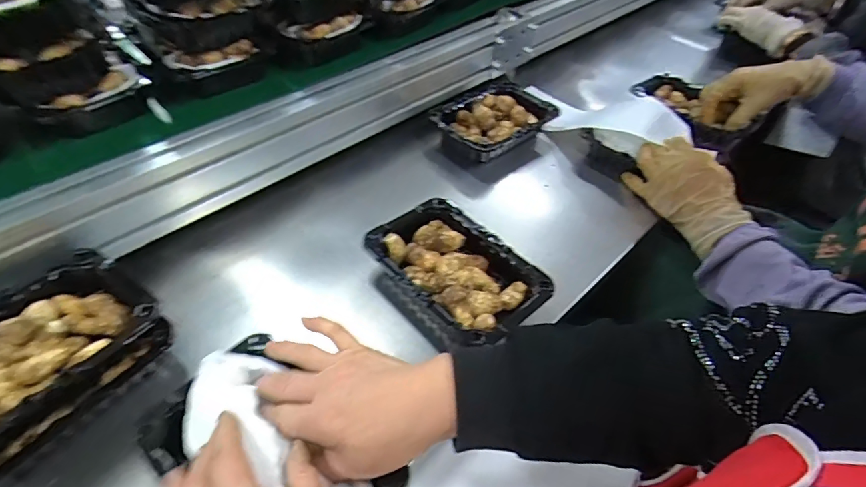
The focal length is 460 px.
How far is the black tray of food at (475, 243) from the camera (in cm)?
50.9
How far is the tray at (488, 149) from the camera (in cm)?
71.8
